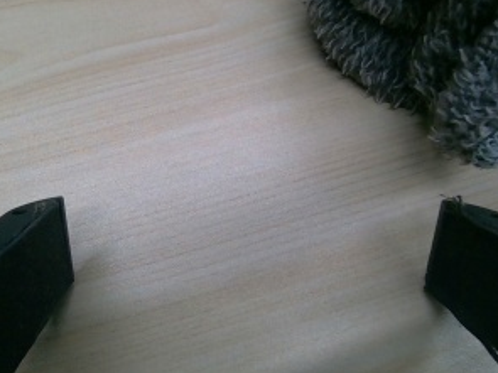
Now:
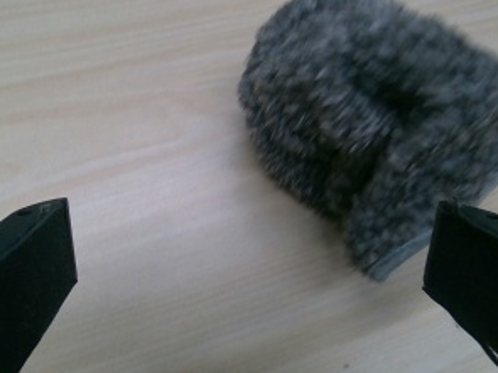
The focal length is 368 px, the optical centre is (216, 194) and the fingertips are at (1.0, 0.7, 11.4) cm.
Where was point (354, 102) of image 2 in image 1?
out of view
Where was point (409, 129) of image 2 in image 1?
out of view
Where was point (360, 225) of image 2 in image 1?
[464, 95]
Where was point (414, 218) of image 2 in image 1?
out of view
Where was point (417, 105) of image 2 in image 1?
out of view
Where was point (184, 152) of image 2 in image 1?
[221, 40]
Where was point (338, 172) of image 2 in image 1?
[433, 32]
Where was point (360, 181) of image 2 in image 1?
[469, 35]
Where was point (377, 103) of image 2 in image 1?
out of view
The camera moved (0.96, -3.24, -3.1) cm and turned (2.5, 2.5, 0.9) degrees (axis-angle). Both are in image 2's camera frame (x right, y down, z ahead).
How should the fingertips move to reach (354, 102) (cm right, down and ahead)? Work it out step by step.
Same point in image 1: out of view, so can't triangulate
Depth ≈ 12.4 cm
Right of the camera = (x − centre x) × depth ÷ focal length = (354 − 216) × 12.4 ÷ 368 = 4.7 cm
Down from the camera = (y − centre y) × depth ÷ focal length = (102 − 194) × 12.4 ÷ 368 = -3.1 cm
From the fingertips = (right, down, depth) − fingertips = (4.7, -3.1, 12.4) − (1.0, 0.7, 11.4) = (3.7, -3.8, 1.0) cm
Between the fingers? no
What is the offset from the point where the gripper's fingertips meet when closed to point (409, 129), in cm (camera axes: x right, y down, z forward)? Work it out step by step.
Same point in image 1: out of view, so can't triangulate
Depth ≈ 11.9 cm
Right of the camera = (x − centre x) × depth ÷ focal length = (409 − 216) × 11.9 ÷ 368 = 6.2 cm
Down from the camera = (y − centre y) × depth ÷ focal length = (129 − 194) × 11.9 ÷ 368 = -2.1 cm
From the fingertips = (right, down, depth) − fingertips = (6.2, -2.1, 11.9) − (1.0, 0.7, 11.4) = (5.2, -2.8, 0.5) cm
Between the fingers? no
